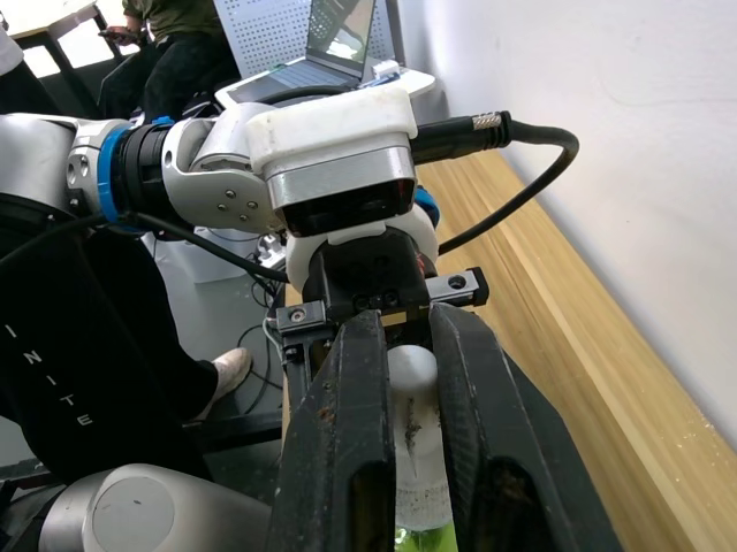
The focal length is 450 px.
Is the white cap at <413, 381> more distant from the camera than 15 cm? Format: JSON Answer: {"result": false}
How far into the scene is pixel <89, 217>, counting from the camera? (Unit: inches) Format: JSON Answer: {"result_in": 9.5}
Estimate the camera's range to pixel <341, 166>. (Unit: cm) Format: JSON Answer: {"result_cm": 11.5}
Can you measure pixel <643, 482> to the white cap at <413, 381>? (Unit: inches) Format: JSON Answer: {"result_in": 11.0}
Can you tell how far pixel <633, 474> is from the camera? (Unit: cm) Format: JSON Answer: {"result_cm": 28.6}
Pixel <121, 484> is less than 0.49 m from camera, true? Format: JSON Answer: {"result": true}
